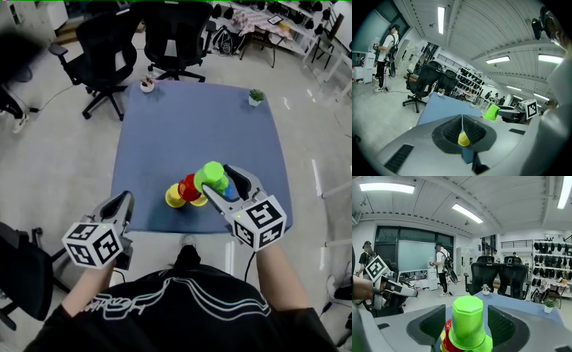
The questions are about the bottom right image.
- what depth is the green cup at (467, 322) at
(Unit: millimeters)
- 65 mm or so.
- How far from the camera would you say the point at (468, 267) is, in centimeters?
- 363.8 cm from the camera.
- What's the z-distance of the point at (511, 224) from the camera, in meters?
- Around 2.577 m.
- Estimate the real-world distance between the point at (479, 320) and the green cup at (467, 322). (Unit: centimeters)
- It's about 1.8 cm.
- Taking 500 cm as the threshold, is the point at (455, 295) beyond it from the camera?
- No.
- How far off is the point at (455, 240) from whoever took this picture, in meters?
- It's 3.755 m away.
